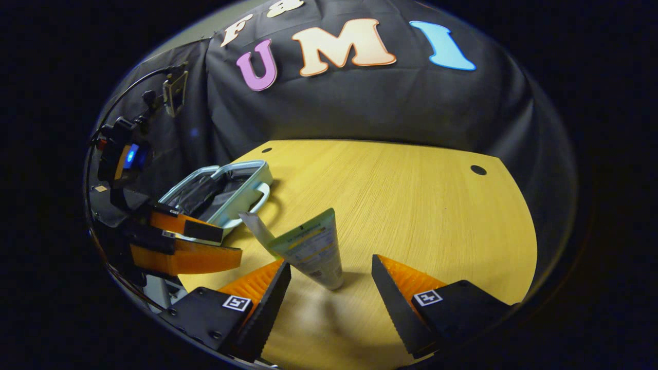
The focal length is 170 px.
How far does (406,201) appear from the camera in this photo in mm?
322

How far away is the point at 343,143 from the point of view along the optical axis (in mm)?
633

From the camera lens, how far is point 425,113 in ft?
1.421

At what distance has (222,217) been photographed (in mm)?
287

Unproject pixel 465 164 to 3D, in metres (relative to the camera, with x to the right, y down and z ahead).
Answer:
(0.424, -0.091, 0.374)

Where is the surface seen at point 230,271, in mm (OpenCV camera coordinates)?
(-195, 181, 247)

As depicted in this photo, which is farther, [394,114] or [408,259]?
[394,114]

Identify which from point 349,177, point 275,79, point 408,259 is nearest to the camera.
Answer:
point 408,259

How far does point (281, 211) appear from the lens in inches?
14.68

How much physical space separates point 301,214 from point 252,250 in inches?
5.40

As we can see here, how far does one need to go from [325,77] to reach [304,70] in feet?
0.345

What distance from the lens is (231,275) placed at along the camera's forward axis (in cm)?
23.9

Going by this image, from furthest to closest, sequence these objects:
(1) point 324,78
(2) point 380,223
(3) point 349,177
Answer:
1. (1) point 324,78
2. (3) point 349,177
3. (2) point 380,223

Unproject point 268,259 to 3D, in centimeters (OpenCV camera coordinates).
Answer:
(-11.2, 14.5, 26.6)

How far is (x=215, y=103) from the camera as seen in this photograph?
73.8 centimetres

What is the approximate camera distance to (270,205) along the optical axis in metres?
0.398

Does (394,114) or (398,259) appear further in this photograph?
(394,114)

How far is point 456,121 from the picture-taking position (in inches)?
15.34

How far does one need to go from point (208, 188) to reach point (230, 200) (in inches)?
8.43

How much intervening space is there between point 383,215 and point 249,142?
92.1 cm

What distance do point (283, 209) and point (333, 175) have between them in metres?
0.174

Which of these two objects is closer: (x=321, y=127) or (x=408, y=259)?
(x=408, y=259)

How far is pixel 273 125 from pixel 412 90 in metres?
0.648
